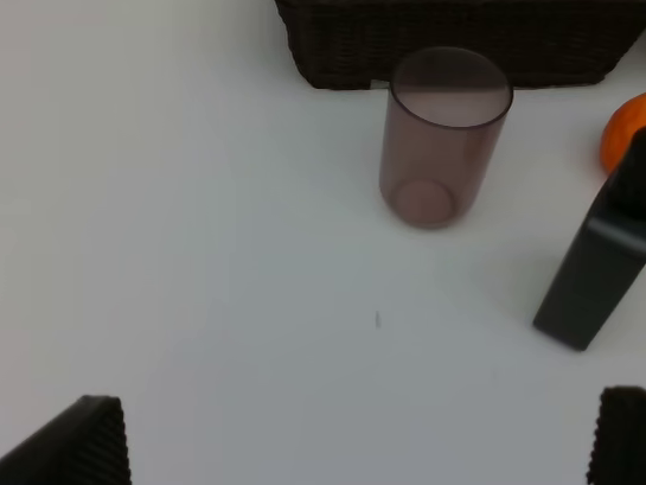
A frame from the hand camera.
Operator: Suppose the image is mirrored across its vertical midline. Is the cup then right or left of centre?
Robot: Left
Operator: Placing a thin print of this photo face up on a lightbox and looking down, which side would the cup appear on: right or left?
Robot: Right
